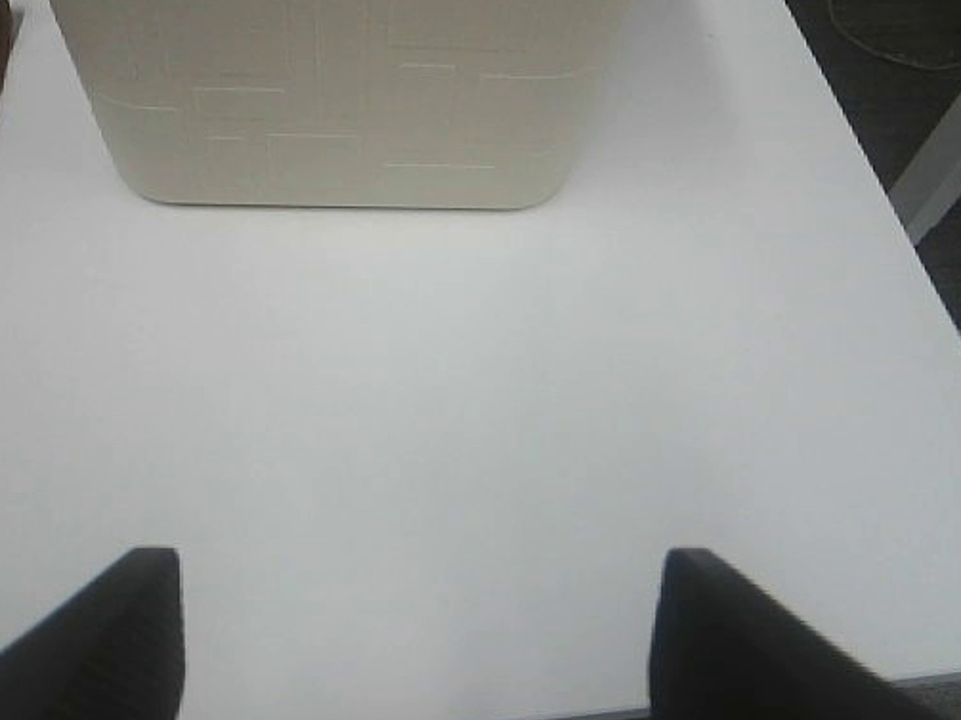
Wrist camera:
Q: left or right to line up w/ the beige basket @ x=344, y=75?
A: Left
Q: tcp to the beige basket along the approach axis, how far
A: 29.1 cm
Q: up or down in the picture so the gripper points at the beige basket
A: Up
